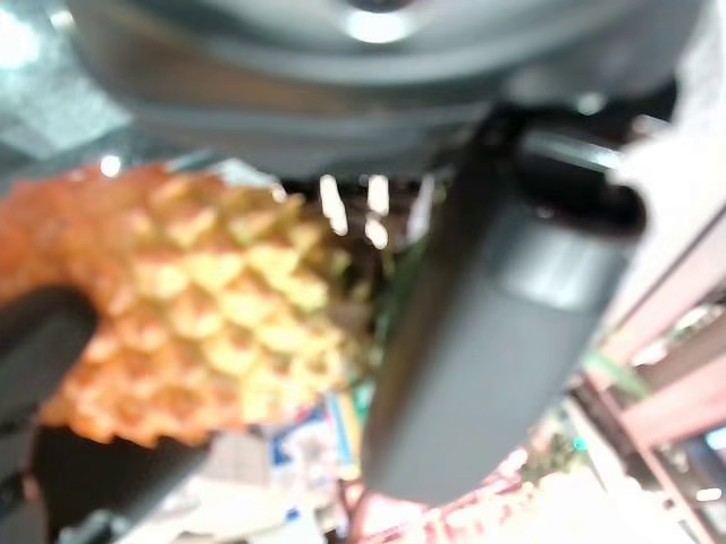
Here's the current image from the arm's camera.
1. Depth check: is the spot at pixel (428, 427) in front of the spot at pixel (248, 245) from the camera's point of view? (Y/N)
Y.
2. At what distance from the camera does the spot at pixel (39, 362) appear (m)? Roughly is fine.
The depth at the spot at pixel (39, 362) is 0.09 m.
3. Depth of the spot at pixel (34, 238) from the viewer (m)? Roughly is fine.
The distance from the camera to the spot at pixel (34, 238) comes out to 0.10 m.
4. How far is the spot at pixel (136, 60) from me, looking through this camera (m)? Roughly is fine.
The estimated depth of the spot at pixel (136, 60) from the camera is 0.04 m.
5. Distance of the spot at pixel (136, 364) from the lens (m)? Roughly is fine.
In this image, the depth of the spot at pixel (136, 364) is roughly 0.10 m.
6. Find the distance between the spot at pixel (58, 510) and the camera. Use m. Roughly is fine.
The spot at pixel (58, 510) has a depth from the camera of 0.14 m.
